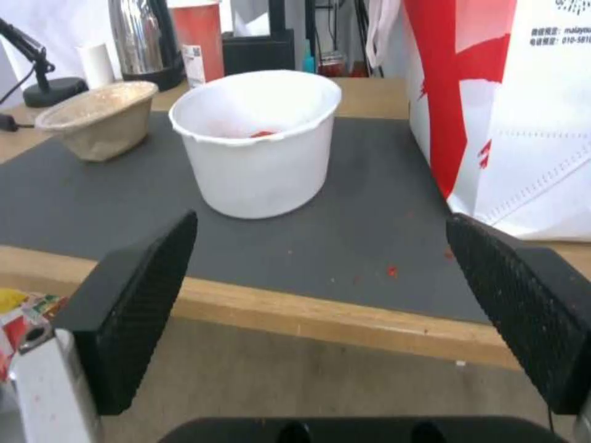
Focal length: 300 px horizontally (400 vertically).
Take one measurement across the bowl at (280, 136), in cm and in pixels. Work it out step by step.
Physical span ≈ 17.9 cm
Opposite edges: (190, 164), (333, 121)
Apparent span = √((333 - 190)² + (164 - 121)²) = 149 px
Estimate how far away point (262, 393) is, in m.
1.09
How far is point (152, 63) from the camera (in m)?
0.80
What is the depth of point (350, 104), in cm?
68.5
